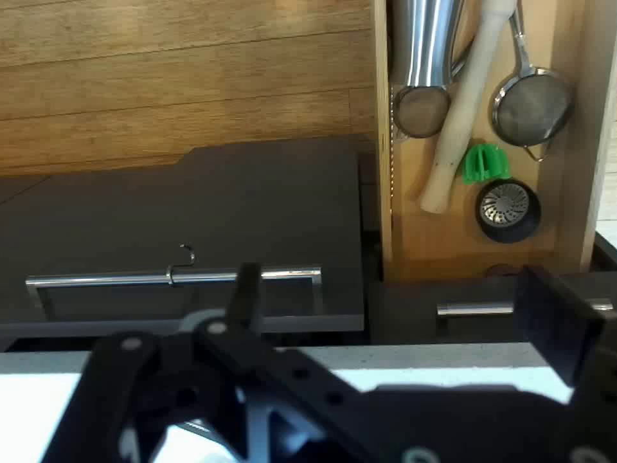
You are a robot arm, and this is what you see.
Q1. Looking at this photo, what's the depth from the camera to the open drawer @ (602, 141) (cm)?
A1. 54.9 centimeters

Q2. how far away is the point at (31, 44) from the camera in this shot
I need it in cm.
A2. 107.0 centimeters

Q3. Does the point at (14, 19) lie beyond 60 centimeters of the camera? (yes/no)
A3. Yes

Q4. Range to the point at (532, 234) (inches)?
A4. 26.1 inches

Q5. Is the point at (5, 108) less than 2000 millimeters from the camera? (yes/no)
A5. Yes

